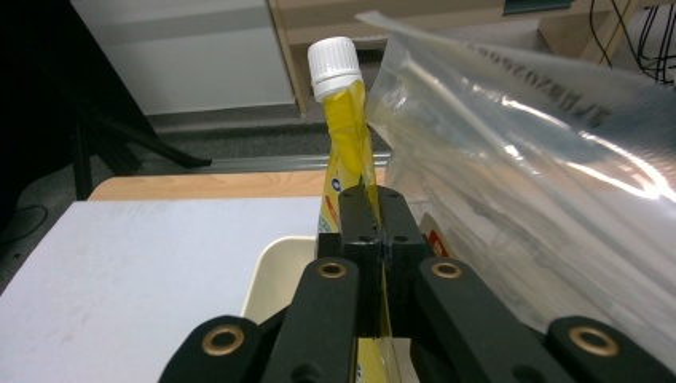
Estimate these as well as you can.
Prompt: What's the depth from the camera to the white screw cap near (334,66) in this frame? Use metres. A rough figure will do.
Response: 0.12

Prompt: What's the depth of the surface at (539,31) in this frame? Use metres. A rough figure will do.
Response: 1.63

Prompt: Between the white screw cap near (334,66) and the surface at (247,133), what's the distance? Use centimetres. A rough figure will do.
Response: 148

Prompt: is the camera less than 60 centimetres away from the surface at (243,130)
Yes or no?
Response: No

